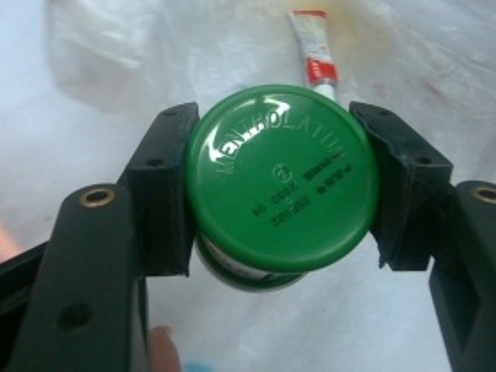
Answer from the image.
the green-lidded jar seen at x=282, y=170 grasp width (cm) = 3
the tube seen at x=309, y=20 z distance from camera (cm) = 33
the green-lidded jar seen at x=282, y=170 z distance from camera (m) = 0.07
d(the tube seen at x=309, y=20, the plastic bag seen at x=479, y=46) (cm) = 15
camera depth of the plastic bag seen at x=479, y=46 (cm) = 34
